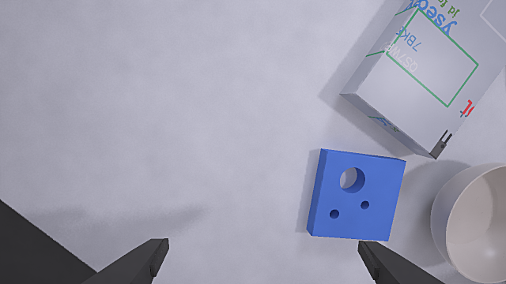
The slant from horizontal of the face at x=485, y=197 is 0 degrees.
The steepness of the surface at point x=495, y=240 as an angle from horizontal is 48 degrees.
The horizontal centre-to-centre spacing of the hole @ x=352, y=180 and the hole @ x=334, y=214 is 1 in.
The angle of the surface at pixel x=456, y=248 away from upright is 49 degrees.
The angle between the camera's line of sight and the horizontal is 78 degrees.
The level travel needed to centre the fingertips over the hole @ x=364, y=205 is 4 in.
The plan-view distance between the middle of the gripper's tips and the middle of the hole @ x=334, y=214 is 3 in.
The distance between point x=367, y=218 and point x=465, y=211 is 4 in.
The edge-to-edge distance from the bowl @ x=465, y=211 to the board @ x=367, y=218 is 1 in.
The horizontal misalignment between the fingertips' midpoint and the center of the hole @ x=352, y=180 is 3 in.
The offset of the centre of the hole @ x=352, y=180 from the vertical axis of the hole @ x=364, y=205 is 1 in.
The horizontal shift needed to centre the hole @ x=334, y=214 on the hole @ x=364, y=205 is 1 in.
